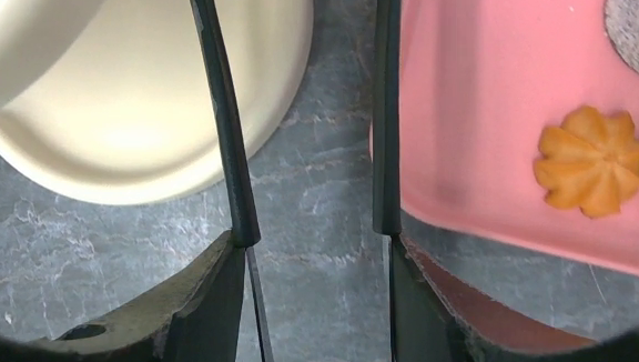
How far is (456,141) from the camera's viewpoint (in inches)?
7.76

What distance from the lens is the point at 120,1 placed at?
21.7cm

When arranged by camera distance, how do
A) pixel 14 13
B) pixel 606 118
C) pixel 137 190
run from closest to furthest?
pixel 14 13, pixel 606 118, pixel 137 190

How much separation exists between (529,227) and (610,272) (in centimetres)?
3.8

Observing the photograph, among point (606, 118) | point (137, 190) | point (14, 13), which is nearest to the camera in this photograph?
point (14, 13)

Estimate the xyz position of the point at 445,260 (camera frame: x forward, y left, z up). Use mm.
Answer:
(201, -53, -33)

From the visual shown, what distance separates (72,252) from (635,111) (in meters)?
0.251

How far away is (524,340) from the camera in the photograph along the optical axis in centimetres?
6.7

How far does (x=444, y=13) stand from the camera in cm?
19.8

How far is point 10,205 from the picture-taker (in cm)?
22.8

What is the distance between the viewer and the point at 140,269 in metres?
0.219

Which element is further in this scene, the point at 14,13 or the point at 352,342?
the point at 352,342

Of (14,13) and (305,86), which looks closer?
(14,13)

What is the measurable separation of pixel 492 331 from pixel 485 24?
0.513 feet

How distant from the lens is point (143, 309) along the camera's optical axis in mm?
87

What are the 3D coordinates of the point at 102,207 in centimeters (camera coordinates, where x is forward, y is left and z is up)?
(22.2, 10.0, -1.2)

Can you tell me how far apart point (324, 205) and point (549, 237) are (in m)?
0.093

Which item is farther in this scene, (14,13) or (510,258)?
(510,258)

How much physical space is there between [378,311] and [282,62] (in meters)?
0.112

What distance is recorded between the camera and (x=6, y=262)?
0.228 meters

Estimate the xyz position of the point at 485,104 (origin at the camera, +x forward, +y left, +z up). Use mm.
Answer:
(196, -68, 31)

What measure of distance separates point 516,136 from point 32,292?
0.230 m

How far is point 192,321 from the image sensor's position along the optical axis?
83 millimetres
